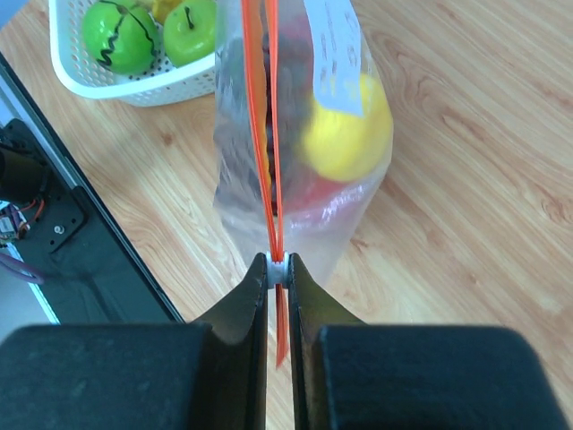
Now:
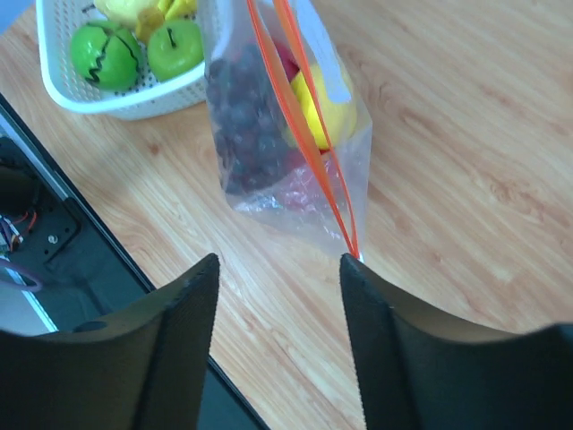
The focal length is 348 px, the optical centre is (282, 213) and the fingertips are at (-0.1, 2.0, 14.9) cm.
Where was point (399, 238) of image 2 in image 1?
[430, 254]
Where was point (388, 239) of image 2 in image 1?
[417, 254]
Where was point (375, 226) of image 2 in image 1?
[403, 238]
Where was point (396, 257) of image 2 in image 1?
[425, 275]
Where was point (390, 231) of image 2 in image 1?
[420, 245]
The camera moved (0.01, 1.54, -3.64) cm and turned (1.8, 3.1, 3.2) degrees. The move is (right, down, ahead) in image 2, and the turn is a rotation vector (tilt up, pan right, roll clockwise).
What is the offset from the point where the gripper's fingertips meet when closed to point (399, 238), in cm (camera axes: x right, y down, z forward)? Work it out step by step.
Same point in image 1: (430, 254)
Lens distortion: small
With the camera's turn undone = (430, 254) rotated by (-1.8, -3.1, -3.2) degrees = (411, 256)
Shift in y = 256 - 238 = 18 px
Pixels from centre = 256 - 213 = 43 px
Depth = (focal length * move down - pixels from centre * move ahead) / shift = (348 * 1.54 - 43 * (-3.64)) / 18 = (535.92 - (-156.52)) / 18 = 692.44 / 18 = 38.5 cm
Right of the camera = (x - centre x) * depth / focal length = (399 - 282) * 38.5 / 348 = 12.9 cm
Down from the camera = (y - centre y) * depth / focal length = (238 - 213) * 38.5 / 348 = 2.8 cm
Offset = (right, down, depth) - fingertips = (12.9, 2.8, 38.5) - (-0.1, 2.0, 14.9) = (13.0, 0.8, 23.6) cm
If I closed now, would that point be between the fingertips? no
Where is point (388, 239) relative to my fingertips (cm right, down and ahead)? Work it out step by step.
Same point in image 1: (417, 254)
Lens distortion: small
With the camera's turn undone = (417, 254) rotated by (-1.8, -3.1, -3.2) degrees = (399, 257)
Shift in y = 257 - 239 = 18 px
Pixels from centre = 257 - 213 = 44 px
Depth = (focal length * move down - pixels from centre * move ahead) / shift = (348 * 1.54 - 44 * (-3.64)) / 18 = (535.92 - (-160.16)) / 18 = 696.08 / 18 = 38.7 cm
Right of the camera = (x - centre x) * depth / focal length = (388 - 282) * 38.7 / 348 = 11.8 cm
Down from the camera = (y - centre y) * depth / focal length = (239 - 213) * 38.7 / 348 = 2.9 cm
Offset = (right, down, depth) - fingertips = (11.8, 2.9, 38.7) - (-0.1, 2.0, 14.9) = (11.9, 0.9, 23.8) cm
If I closed now, would that point be between the fingertips? no
